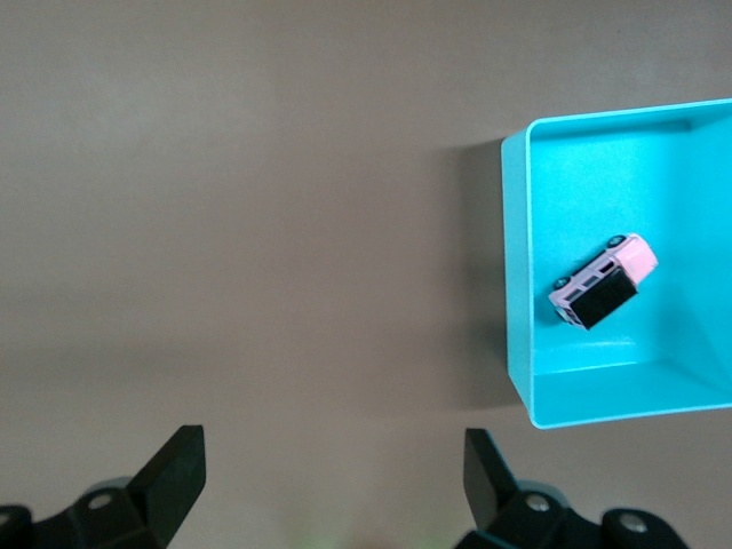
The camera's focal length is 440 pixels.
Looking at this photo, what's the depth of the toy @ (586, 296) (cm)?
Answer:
About 49.7 cm.
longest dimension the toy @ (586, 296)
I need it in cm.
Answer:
About 12.8 cm.
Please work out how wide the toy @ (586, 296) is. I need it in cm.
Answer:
About 5.9 cm.
